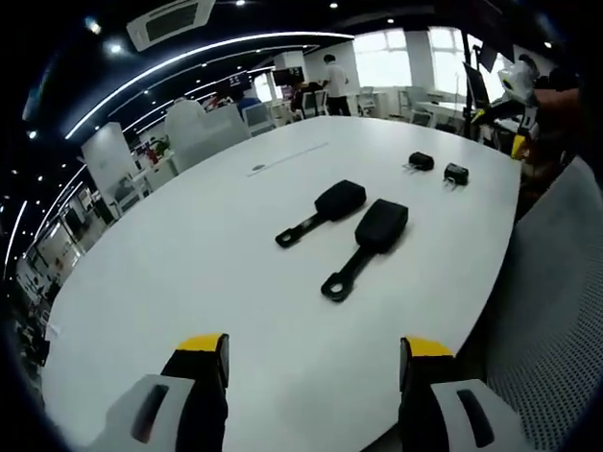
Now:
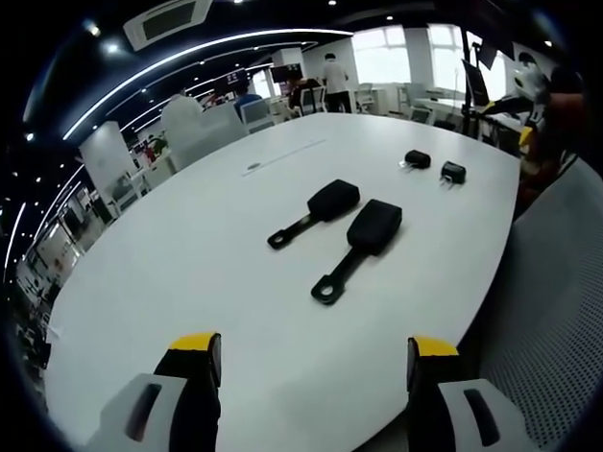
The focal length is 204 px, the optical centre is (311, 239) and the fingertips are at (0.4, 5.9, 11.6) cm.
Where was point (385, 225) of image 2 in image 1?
[392, 224]
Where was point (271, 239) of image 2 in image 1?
[279, 237]
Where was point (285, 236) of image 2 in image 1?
[293, 235]
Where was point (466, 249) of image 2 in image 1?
[469, 249]
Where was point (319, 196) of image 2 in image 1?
[326, 196]
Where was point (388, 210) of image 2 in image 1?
[395, 210]
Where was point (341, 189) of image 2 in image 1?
[347, 189]
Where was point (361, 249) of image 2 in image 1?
[368, 248]
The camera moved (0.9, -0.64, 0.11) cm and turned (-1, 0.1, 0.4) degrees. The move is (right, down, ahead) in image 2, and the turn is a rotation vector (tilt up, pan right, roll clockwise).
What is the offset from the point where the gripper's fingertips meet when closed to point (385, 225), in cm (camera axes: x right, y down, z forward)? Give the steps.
Same point in image 1: (392, 224)
Lens distortion: small
With the camera's turn undone = (392, 224) rotated by (1, -0.1, -0.4) degrees = (392, 220)
Parallax in x = 392 - 385 = 7 px, too small to triangulate
Estimated depth ~ 23.5 cm
Right of the camera ~ 8.9 cm
Down from the camera ~ -1.7 cm
From the fingertips = (right, down, depth) - fingertips = (8.9, -1.7, 23.5) - (0.4, 5.9, 11.6) = (8.5, -7.6, 11.9) cm
Would the fingertips close on that exact spot? no
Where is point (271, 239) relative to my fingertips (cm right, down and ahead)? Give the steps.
Same point in image 1: (279, 237)
Lens distortion: small
With the camera's turn undone = (279, 237) rotated by (1, -0.1, -0.4) degrees = (279, 234)
Parallax in x = 279 - 271 = 8 px, too small to triangulate
Estimated depth ~ 29.0 cm
Right of the camera ~ -5.9 cm
Down from the camera ~ -0.1 cm
From the fingertips = (right, down, depth) - fingertips = (-5.9, -0.1, 29.0) - (0.4, 5.9, 11.6) = (-6.3, -6.0, 17.4) cm
Would the fingertips close on that exact spot? no
